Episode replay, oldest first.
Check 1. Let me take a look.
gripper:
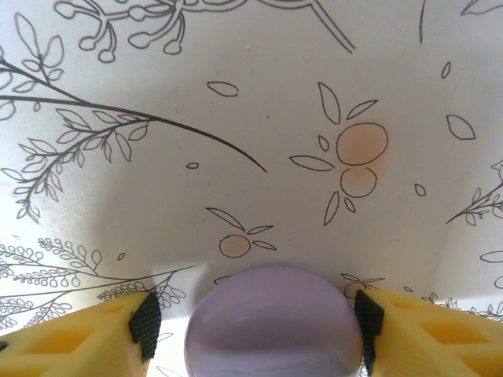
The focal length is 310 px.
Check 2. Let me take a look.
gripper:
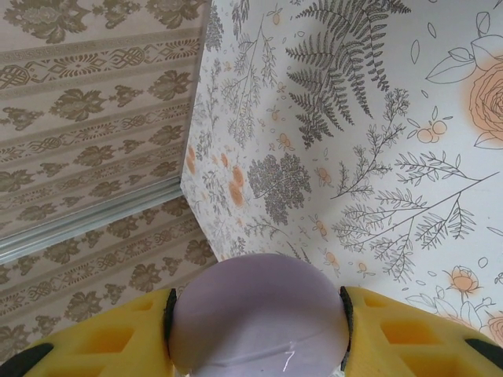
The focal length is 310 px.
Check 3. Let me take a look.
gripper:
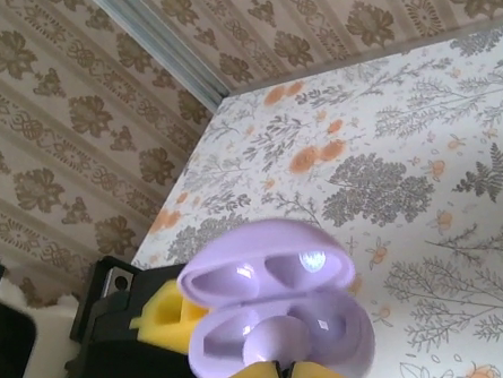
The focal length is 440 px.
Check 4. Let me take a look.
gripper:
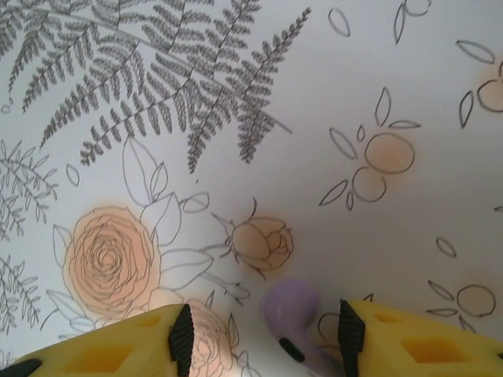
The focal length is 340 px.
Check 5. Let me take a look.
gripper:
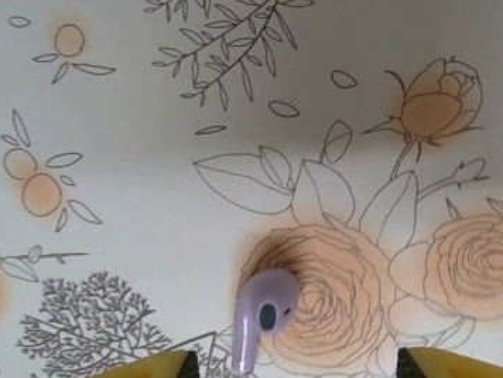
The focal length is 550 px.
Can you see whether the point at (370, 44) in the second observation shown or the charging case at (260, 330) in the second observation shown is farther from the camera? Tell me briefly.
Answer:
I think the point at (370, 44) in the second observation shown.
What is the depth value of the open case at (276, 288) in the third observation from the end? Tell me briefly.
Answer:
About 116mm from the camera.
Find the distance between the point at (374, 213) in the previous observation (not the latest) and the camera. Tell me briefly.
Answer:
Estimated at 93mm.
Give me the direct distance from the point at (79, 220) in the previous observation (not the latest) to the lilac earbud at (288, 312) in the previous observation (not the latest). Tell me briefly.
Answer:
It comes to 83mm.
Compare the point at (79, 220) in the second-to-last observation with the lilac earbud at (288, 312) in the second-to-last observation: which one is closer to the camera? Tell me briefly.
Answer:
The lilac earbud at (288, 312) in the second-to-last observation, it seems.
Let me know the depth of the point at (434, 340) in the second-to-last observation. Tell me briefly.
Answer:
About 69mm.
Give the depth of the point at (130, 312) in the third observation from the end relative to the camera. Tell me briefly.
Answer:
The camera is 148mm from the point at (130, 312) in the third observation from the end.
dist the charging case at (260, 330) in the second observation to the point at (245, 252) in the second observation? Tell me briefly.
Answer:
Estimated: 459mm.
